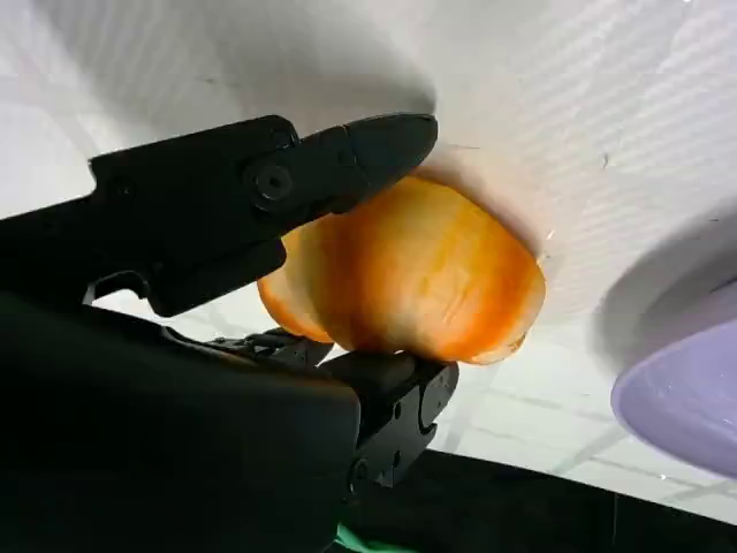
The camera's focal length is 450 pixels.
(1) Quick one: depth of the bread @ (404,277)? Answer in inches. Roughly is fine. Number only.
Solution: 5
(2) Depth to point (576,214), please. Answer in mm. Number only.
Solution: 139
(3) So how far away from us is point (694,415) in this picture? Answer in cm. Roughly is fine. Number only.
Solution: 20
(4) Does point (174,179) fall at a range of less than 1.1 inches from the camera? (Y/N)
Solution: N.
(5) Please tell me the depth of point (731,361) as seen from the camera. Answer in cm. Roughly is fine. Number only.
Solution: 17
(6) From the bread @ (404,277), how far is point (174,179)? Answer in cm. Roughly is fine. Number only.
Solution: 7
